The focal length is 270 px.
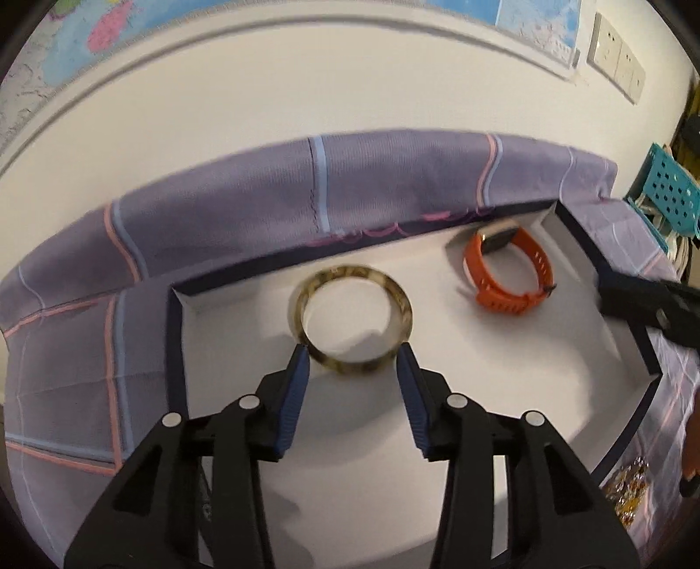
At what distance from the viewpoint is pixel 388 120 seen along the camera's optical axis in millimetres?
184

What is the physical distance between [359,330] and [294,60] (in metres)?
0.17

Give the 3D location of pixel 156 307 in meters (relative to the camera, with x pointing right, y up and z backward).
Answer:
(-0.125, -0.016, -0.139)

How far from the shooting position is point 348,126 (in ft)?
0.59

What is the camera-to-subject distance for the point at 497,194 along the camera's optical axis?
0.25m

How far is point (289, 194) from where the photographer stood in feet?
0.61

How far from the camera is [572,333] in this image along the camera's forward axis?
0.14m

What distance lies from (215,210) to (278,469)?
16.8cm

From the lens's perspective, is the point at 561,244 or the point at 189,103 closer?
the point at 189,103

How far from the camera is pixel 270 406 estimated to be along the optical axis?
7.7cm

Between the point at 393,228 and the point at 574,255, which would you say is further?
the point at 574,255

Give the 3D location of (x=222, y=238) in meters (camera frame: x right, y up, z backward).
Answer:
(-0.099, 0.034, -0.187)

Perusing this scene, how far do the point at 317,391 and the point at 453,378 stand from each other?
6.9 cm

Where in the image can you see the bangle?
(352, 320)

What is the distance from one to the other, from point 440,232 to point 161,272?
0.709 ft

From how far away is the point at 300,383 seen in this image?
3.95 inches

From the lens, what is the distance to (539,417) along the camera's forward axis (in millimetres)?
62

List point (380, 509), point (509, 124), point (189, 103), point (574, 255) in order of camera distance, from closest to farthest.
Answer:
1. point (380, 509)
2. point (189, 103)
3. point (574, 255)
4. point (509, 124)
